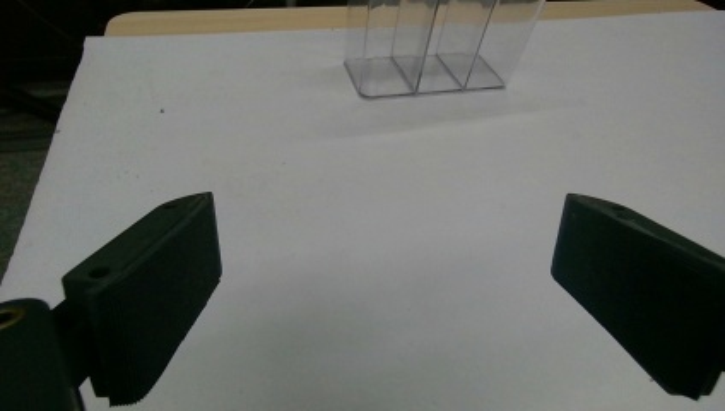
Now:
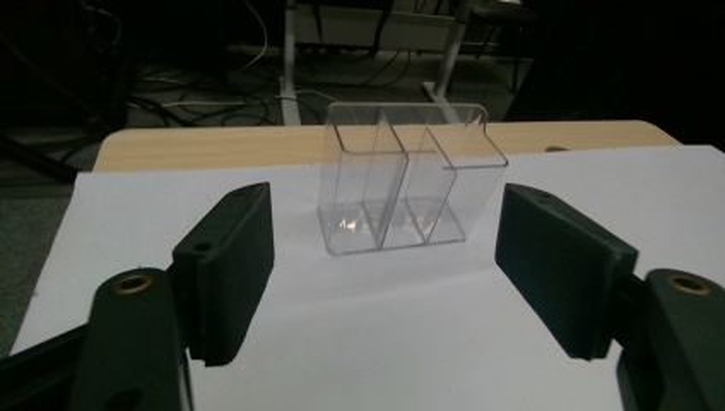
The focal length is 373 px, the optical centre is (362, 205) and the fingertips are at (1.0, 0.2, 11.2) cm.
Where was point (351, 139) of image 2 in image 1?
out of view
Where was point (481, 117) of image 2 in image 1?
out of view
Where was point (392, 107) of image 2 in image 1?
out of view
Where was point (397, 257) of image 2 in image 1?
[433, 101]
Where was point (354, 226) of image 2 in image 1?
[386, 75]
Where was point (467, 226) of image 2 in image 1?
[505, 77]
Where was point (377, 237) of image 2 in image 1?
[410, 83]
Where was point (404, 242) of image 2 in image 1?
[440, 88]
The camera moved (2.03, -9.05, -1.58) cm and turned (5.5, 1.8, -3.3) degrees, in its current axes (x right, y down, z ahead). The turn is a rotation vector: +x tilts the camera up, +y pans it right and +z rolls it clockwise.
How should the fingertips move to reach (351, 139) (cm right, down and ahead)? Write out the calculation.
Match in image 1: out of view, so can't triangulate
Depth by eye ≈ 28.6 cm
Right of the camera = (x − centre x) × depth / focal length = (351 − 362) × 28.6 / 373 = -0.8 cm
Down from the camera = (y − centre y) × depth / focal length = (139 − 205) × 28.6 / 373 = -5.1 cm
Offset = (right, down, depth) − fingertips = (-0.8, -5.1, 28.6) − (1.0, 0.2, 11.2) = (-1.8, -5.3, 17.4) cm
Is that point where the fingertips would close? no
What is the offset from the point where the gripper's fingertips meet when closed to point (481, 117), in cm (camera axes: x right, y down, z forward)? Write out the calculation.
Match in image 1: out of view, so can't triangulate
Depth by eye ≈ 30.0 cm
Right of the camera = (x − centre x) × depth / focal length = (481 − 362) × 30.0 / 373 = 9.6 cm
Down from the camera = (y − centre y) × depth / focal length = (117 − 205) × 30.0 / 373 = -7.1 cm
Offset = (right, down, depth) − fingertips = (9.6, -7.1, 30.0) − (1.0, 0.2, 11.2) = (8.6, -7.3, 18.8) cm
Is that point where the fingertips would close? no
